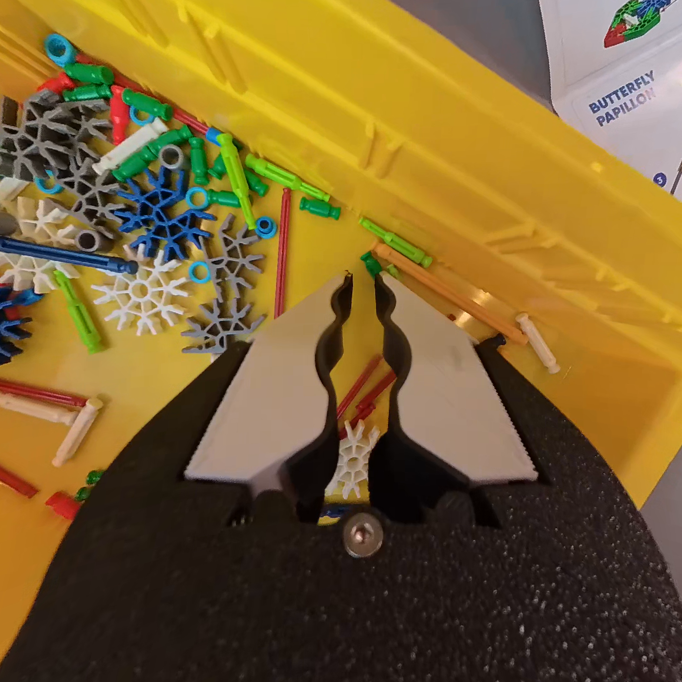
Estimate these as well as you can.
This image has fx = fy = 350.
Q1. I'm trying to tell which is farther from the camera, pixel (128, 418) or pixel (673, 275).
A1. pixel (128, 418)

Q2. farther from camera: pixel (495, 576) or pixel (53, 367)?
A2. pixel (53, 367)

Q3. What distance separates pixel (508, 461) from the camera, in mm?
A3. approx. 66 mm

Q4. Measure the straight-line distance from pixel (673, 275) to pixel (53, 367). (in mm)
A4. approx. 219 mm

Q5. Check whether the distance from the camera to pixel (119, 232) is below 62 mm.
A5. no

Q6. From this vantage point, how far off is pixel (324, 389), in mm?
A6. approx. 84 mm

Q7. Report the point-to-point distance between pixel (128, 418) and pixel (119, 232). (in mm)
A7. approx. 82 mm

